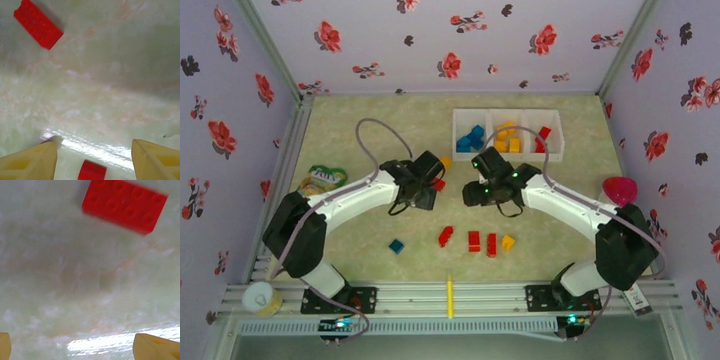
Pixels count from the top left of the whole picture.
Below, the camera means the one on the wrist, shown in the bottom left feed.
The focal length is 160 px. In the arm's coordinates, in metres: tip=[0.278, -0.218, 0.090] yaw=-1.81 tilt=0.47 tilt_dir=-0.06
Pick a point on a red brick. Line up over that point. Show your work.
Red brick: at (123, 206)
Where the gripper would land: (78, 305)
Error right in the picture ≈ 0.038 m
Error up in the picture ≈ 0.089 m
Picture right, in the arm's axes = (cos(yaw), sin(yaw)) = (cos(-1.81), sin(-1.81)) = (-0.237, -0.972)
Picture up, in the arm's axes = (-sin(yaw), cos(yaw)) = (0.972, -0.237)
Move = error right × picture right + error up × picture up = 0.038 × (-0.237, -0.972) + 0.089 × (0.972, -0.237) = (0.078, -0.058) m
Target = tip + move = (0.278, -0.218) + (0.078, -0.058) = (0.356, -0.276) m
Distance to move = √(0.078² + (-0.058)²) = 0.097 m
Lined up to begin with (within 0.02 m)? 0.097 ≥ 0.02, so no
